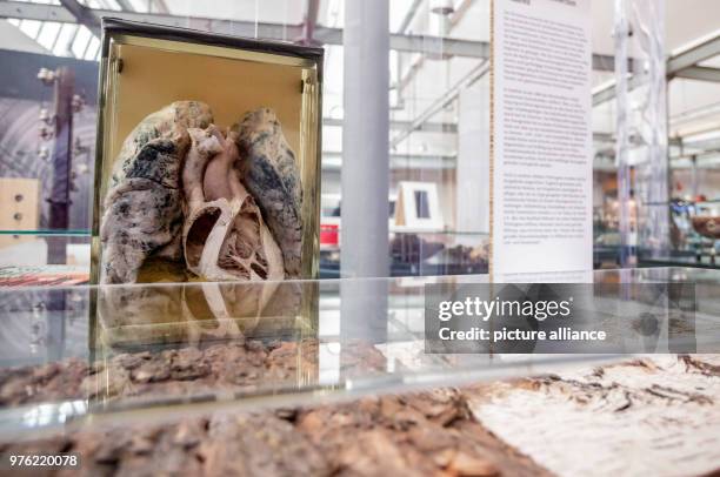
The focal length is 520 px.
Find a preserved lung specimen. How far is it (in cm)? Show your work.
Pixel: (204, 200)
Endpoints: (105, 200), (300, 197)
Size in the image = √((300 − 105)² + (200 − 197)²) = 195 px
True size ≈ 25.0 cm
Distance from the camera = focal length × true size / size in the image = 520 × 25.0 / 195 = 66.7 cm
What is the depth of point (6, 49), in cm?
89.1
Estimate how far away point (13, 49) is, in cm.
89.9
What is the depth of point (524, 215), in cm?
98.6
